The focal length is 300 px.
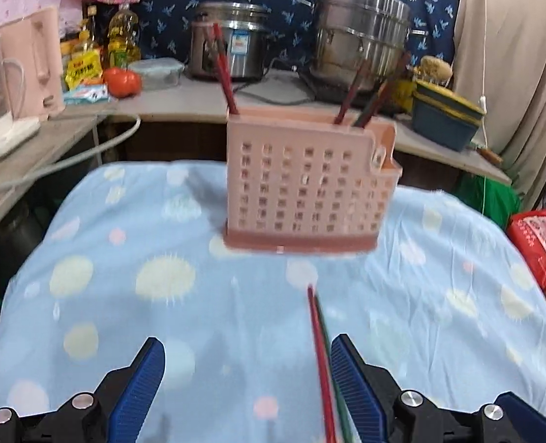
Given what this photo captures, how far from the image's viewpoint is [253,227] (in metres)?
0.32

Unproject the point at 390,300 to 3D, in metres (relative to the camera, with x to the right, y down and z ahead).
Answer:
(0.126, 0.080, 0.295)

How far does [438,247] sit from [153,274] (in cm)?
36.2

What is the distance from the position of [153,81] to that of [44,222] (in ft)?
1.51

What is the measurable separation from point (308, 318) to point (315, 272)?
2.35 inches

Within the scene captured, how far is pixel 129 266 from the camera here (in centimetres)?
28.5

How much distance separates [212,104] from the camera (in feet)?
2.15

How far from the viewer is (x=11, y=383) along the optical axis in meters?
0.15

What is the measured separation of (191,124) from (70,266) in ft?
1.69

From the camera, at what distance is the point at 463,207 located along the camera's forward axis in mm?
513

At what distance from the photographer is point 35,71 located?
396 millimetres

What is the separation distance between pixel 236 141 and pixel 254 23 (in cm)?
71.1

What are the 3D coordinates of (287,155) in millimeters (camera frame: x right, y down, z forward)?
(13, -61, 276)

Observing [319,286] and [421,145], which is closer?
[319,286]

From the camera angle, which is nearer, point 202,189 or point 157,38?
point 202,189

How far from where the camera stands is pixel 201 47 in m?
0.76

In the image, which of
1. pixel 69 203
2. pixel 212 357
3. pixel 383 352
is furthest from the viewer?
pixel 69 203

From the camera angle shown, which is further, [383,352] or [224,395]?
[383,352]

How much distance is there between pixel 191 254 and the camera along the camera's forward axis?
0.31 meters

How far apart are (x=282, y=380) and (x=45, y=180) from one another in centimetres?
61.2

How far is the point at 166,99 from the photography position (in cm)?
66.5

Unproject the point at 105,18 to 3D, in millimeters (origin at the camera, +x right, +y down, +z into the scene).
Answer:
(-612, -821, 843)

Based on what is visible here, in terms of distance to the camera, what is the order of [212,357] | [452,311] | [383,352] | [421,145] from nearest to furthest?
[212,357]
[383,352]
[452,311]
[421,145]
